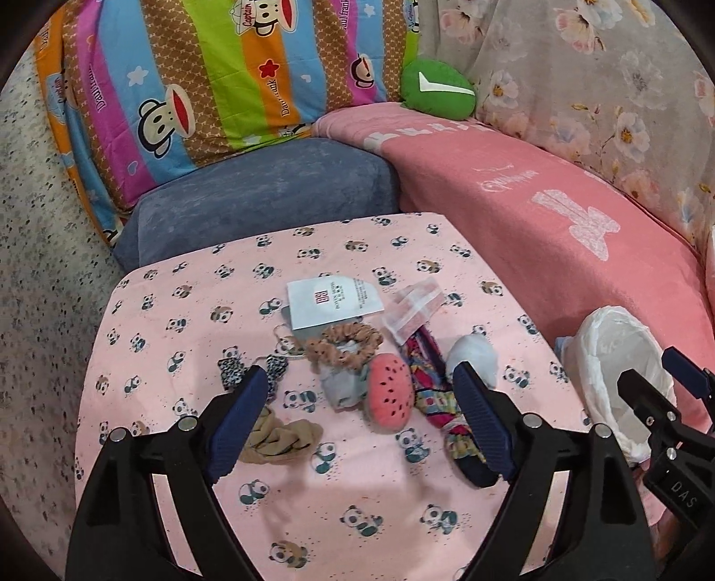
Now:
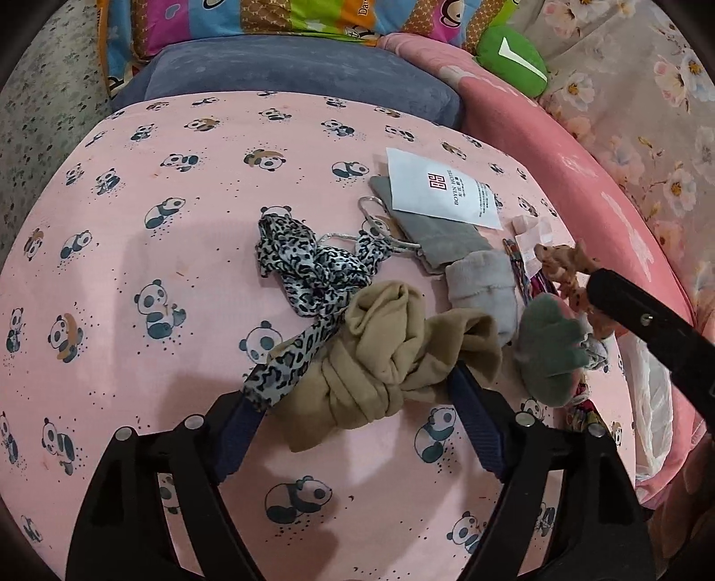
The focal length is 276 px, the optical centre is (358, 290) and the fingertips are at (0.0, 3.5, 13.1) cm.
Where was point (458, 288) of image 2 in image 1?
[321, 375]
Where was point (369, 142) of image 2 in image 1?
[283, 276]
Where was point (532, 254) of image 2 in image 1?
[403, 321]
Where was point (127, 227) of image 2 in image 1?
[159, 372]
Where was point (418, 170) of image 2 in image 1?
[308, 294]
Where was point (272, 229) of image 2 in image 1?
[221, 368]
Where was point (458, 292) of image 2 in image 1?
[322, 377]
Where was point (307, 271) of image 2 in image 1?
[238, 385]
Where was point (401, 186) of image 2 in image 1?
[296, 311]
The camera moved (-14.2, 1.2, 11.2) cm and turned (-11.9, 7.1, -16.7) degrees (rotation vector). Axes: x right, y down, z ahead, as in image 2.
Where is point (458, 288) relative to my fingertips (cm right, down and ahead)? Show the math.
In image 1: (321, 375)
Lens distortion: small
Without the rotation = (321, 375) rotated by (11.9, -7.1, 16.7) degrees = (273, 299)
Parallax in x = 273 - 458 = -185 px
Pixels from centre = 273 - 358 = -85 px
Depth = (focal length * move right - pixels from centre * move ahead) / parallax = (276 * (-14.2) - (-85) * 11.2) / (-185) = (-3919.2 - (-952)) / (-185) = -2967.2 / (-185) = 16.0 cm
Right of the camera ≈ 6.1 cm
Down from the camera ≈ -0.1 cm
From the fingertips = (right, down, depth) - fingertips = (6.1, -0.1, 16.0) - (0.0, 3.5, 13.1) = (6.1, -3.6, 2.9) cm
Is that point where the fingertips would close? no
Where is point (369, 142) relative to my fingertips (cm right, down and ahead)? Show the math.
In image 1: (283, 276)
Lens distortion: large, but it has little effect on this depth
Without the rotation = (283, 276) rotated by (11.9, -7.1, 16.7) degrees = (258, 187)
Parallax in x = 258 - 369 = -111 px
Pixels from centre = 258 - 358 = -100 px
Depth = (focal length * move right - pixels from centre * move ahead) / parallax = (276 * (-14.2) - (-100) * 11.2) / (-111) = (-3919.2 - (-1120)) / (-111) = -2799.2 / (-111) = 25.2 cm
Right of the camera ≈ 1.1 cm
Down from the camera ≈ -15.1 cm
From the fingertips = (right, down, depth) - fingertips = (1.1, -15.1, 25.2) - (0.0, 3.5, 13.1) = (1.1, -18.6, 12.1) cm
Is that point where the fingertips would close? no
